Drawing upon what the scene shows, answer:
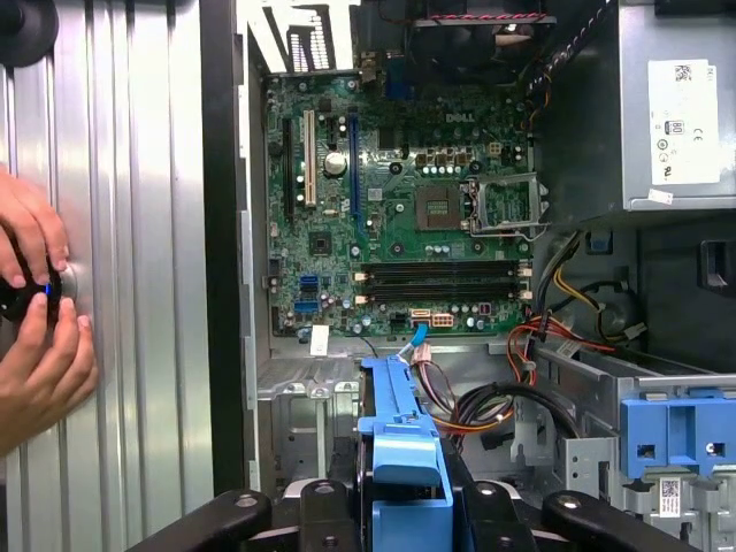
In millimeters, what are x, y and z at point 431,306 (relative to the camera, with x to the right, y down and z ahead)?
(59, 23, 423)

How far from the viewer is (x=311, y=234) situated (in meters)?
0.42

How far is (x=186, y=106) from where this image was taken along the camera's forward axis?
1.449 feet

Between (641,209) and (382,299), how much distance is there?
218 mm

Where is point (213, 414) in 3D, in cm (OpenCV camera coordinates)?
(-9.2, 7.9, 26.9)

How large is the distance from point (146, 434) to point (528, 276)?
0.40 meters

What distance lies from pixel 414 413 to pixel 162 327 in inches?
14.13

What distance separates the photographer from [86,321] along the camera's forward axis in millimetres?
437

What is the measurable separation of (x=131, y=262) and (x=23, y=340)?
0.363 ft

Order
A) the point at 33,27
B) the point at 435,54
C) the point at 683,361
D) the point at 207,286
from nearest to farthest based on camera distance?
the point at 207,286, the point at 435,54, the point at 683,361, the point at 33,27

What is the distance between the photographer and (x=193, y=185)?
1.453 feet

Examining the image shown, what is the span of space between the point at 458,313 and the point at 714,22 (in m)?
0.27

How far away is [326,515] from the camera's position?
9.9 cm

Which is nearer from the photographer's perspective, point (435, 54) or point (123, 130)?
point (435, 54)

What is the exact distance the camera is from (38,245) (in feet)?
1.32

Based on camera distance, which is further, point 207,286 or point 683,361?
point 683,361

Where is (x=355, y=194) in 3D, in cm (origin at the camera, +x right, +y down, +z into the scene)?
(-1.1, -8.1, 42.0)

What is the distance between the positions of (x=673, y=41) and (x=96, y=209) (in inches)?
19.37

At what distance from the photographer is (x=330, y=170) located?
1.370ft

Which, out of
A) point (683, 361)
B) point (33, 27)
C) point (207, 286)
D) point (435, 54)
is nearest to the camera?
point (207, 286)

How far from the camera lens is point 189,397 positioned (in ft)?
1.46

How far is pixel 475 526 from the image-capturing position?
0.10 meters
